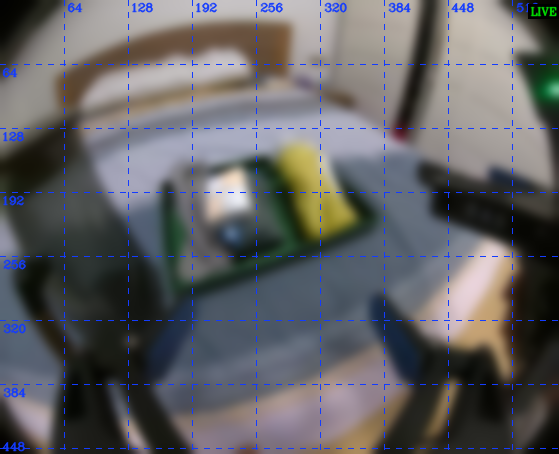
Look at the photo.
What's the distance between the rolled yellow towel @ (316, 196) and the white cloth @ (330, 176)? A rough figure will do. Around 6 cm.
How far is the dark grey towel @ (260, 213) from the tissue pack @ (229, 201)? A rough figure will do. Around 4 cm.
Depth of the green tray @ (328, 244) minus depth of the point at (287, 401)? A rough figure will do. Around 11 cm.
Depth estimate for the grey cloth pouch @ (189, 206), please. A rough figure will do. Around 28 cm.
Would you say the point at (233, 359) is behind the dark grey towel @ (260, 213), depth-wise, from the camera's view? No.
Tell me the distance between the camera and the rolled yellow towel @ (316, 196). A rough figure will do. Around 29 cm.
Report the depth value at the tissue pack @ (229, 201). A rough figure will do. Around 24 cm.
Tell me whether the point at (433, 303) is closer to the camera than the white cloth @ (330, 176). Yes.
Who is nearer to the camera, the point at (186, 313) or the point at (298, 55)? The point at (186, 313).
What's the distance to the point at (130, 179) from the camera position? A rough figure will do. Around 37 cm.
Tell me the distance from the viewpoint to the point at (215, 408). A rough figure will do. Around 15 cm.
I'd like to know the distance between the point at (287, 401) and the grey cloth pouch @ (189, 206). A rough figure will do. Around 27 cm.
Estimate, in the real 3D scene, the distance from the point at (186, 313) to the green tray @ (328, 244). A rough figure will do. Around 21 cm.
